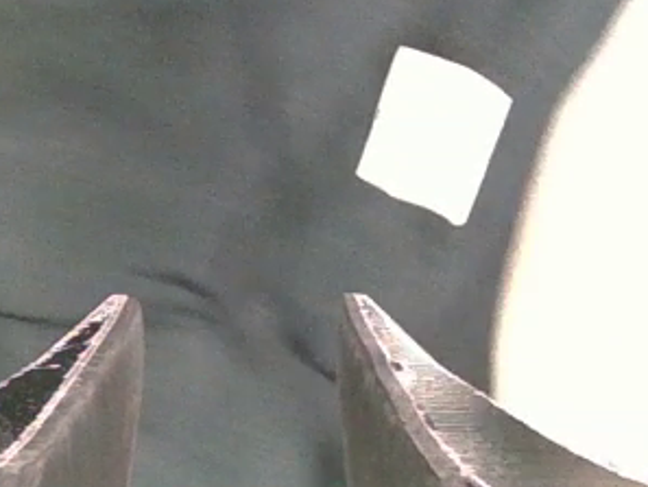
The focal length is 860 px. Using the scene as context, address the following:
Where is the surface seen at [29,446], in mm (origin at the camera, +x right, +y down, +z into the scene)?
(-29, 20, 82)

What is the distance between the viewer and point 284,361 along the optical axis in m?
0.214

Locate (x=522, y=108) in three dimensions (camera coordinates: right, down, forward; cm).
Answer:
(4.8, -3.3, 21.1)

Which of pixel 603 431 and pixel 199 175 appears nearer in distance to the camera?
pixel 199 175

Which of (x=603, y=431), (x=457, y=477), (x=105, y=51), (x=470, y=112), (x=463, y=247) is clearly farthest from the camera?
(x=603, y=431)

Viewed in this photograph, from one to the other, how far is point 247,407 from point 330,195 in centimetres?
5.7

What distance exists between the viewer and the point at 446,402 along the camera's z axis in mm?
98

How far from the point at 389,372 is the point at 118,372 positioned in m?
0.040

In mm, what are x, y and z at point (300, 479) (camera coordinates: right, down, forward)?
(-7, 61, 226)

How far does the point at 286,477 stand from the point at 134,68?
0.366 ft

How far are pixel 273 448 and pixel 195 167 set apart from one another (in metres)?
0.077

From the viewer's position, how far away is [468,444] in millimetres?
86

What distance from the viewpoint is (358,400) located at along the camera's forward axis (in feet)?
0.409

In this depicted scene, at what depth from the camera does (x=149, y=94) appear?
0.183m

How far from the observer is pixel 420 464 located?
84 millimetres

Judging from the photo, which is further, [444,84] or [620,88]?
[620,88]

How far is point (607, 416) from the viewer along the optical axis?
25.2 cm

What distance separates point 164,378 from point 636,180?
0.435 feet

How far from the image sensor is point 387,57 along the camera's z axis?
19.8 centimetres

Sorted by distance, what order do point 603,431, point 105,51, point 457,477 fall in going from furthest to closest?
point 603,431 → point 105,51 → point 457,477

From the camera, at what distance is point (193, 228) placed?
19.6cm

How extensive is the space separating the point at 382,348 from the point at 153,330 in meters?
0.096

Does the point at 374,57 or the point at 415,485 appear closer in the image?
the point at 415,485
